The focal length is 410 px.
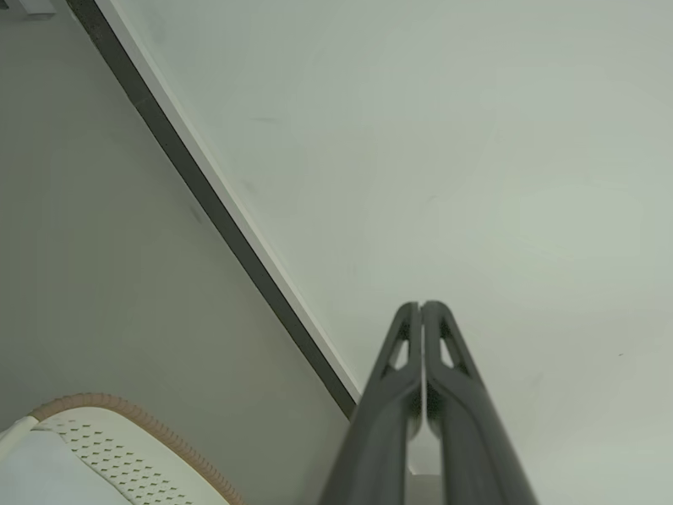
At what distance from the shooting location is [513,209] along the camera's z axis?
618 millimetres

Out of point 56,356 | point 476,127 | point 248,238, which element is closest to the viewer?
point 56,356

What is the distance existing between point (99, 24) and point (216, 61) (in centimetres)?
17.6

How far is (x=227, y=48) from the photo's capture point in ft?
2.10

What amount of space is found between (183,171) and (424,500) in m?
0.68

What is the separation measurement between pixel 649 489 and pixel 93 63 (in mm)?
1365

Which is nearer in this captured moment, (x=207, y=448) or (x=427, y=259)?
(x=207, y=448)

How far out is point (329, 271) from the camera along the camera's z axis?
770 millimetres

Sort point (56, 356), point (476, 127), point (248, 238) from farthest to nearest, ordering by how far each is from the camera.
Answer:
point (248, 238)
point (476, 127)
point (56, 356)

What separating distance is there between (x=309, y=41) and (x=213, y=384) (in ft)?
1.74

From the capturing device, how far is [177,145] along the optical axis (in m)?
0.73

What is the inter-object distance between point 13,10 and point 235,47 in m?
0.25

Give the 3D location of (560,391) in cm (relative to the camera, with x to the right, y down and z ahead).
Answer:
(44.7, 27.8, 74.3)

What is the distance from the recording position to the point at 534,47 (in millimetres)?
518

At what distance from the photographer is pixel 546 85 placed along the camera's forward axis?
532 millimetres

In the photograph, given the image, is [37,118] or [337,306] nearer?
[37,118]

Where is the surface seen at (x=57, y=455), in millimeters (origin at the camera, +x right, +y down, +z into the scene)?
(-264, 194, 418)

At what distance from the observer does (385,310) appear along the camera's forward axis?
77.3 centimetres

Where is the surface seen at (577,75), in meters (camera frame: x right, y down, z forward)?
(0.320, -0.240, 0.515)

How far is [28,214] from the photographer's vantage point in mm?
537

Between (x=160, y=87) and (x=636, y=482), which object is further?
(x=636, y=482)

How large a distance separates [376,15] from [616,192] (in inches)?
16.80

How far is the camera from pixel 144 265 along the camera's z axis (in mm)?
645
